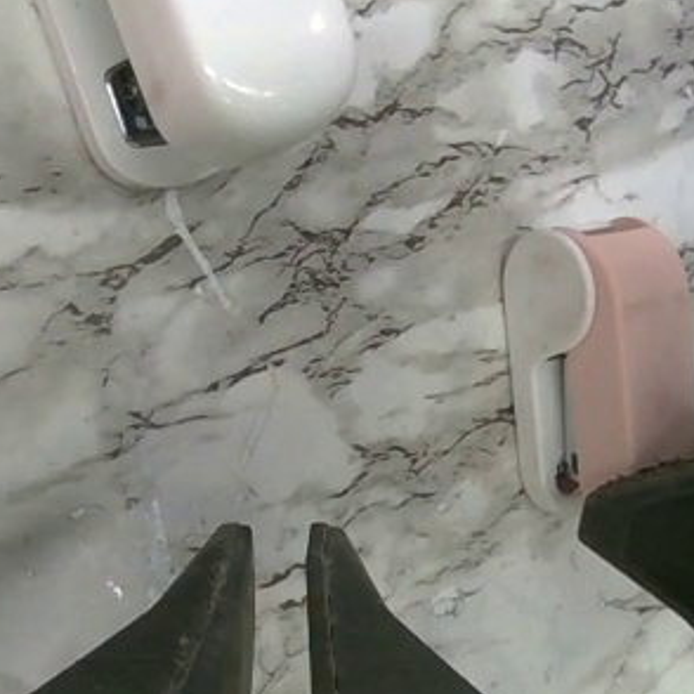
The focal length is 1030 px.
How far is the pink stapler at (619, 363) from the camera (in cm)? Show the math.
Real size ≈ 3.7 cm
Opposite edges: (513, 373), (692, 357)
Size in pixels = √((692 - 513)² + (373 - 357)²) = 180 px
Distance from the camera = focal length × real size / size in pixels = 1030 × 3.7 / 180 = 21.2 cm
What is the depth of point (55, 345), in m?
0.174
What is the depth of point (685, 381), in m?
0.214
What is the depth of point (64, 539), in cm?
17.8
